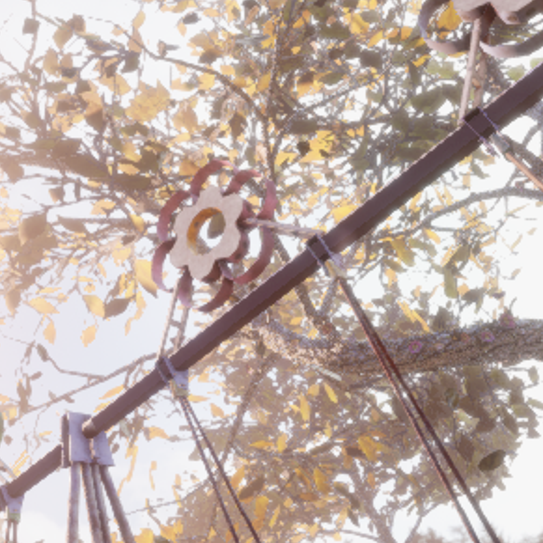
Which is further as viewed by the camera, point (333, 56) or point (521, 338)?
point (521, 338)

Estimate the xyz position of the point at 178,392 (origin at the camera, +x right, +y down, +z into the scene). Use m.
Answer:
(-0.67, 0.84, 4.08)

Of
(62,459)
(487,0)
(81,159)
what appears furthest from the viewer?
(81,159)

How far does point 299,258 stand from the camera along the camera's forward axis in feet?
12.5

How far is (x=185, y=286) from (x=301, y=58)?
1381 centimetres

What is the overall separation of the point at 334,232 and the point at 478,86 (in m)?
1.14

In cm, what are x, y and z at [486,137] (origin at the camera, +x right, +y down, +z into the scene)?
(112, -73, 345)

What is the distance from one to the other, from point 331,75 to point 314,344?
7.07 m

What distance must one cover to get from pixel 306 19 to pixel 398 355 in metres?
9.02

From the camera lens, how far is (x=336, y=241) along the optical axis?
3718 mm

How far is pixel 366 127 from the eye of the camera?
17.9 metres

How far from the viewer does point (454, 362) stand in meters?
15.6

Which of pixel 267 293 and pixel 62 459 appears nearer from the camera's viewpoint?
pixel 267 293

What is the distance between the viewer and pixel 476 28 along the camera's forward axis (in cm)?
358

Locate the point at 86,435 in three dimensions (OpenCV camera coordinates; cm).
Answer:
(-147, 129, 452)

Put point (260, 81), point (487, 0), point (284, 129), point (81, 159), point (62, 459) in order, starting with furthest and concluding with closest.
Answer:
point (260, 81) → point (284, 129) → point (81, 159) → point (62, 459) → point (487, 0)

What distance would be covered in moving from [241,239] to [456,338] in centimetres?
1240

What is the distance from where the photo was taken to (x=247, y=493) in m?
22.2

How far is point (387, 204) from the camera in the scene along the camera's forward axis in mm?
3599

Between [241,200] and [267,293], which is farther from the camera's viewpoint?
[241,200]

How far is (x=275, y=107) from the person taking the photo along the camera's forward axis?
1725 cm

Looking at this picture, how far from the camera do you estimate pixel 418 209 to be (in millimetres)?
30059

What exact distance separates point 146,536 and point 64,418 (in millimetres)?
18216
